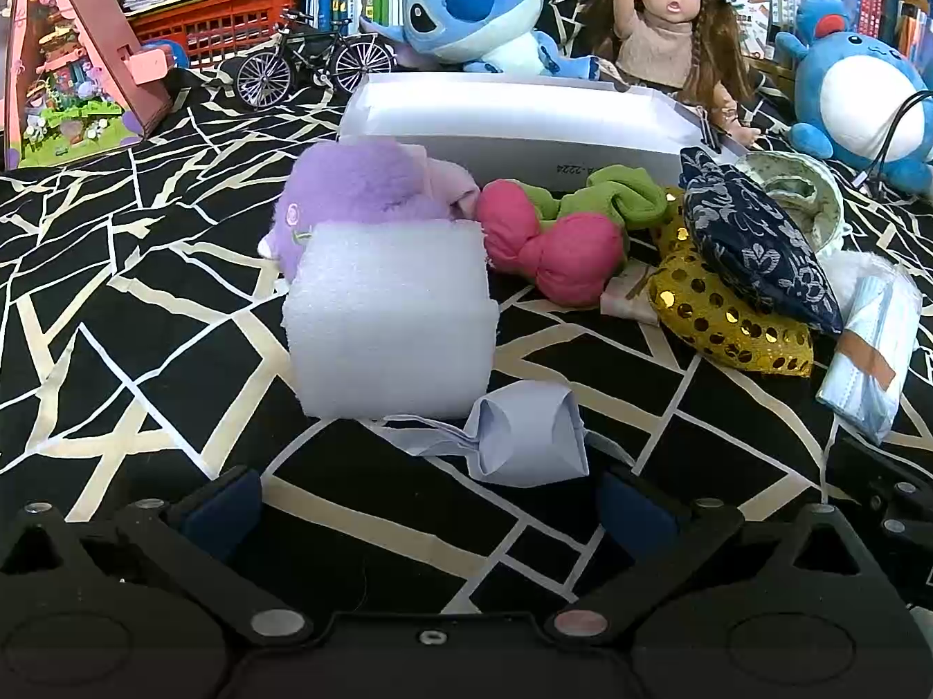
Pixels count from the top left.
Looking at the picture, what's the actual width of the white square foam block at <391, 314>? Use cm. About 6.3 centimetres.
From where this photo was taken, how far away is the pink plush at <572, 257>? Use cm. About 20.1 centimetres.
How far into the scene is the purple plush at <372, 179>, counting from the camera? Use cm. About 19.9 centimetres.
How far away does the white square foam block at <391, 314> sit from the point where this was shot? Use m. About 0.147 metres.
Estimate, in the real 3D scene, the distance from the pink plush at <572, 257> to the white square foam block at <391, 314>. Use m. About 0.091 metres.
